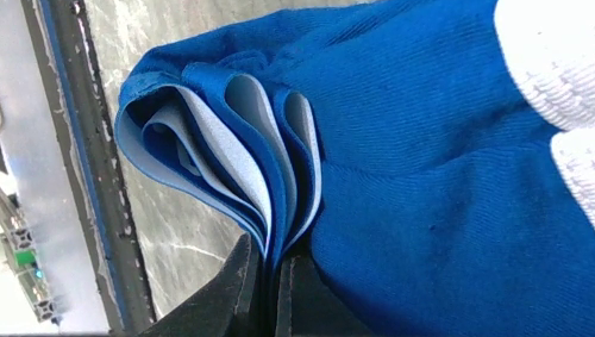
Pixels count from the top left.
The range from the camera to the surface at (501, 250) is 8.2 centimeters.
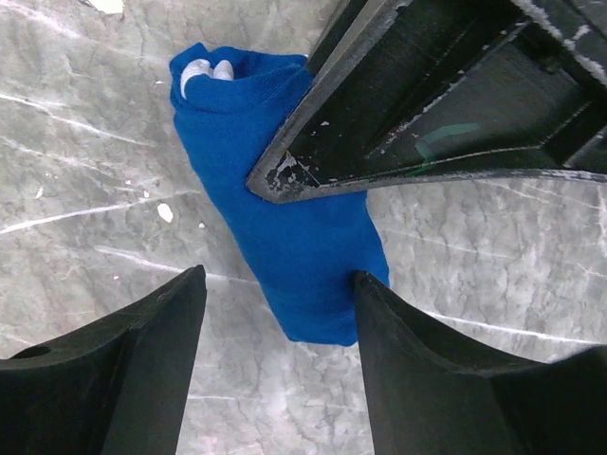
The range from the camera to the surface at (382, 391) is 9.8 centimeters.
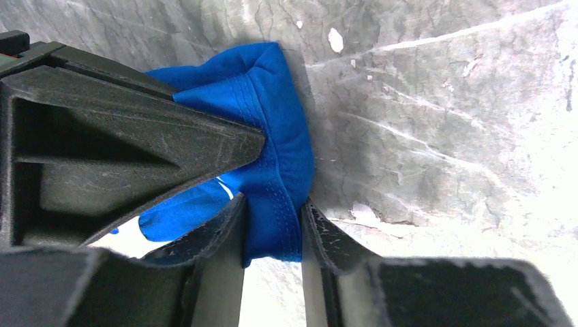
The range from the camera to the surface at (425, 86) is 10.5 centimeters.
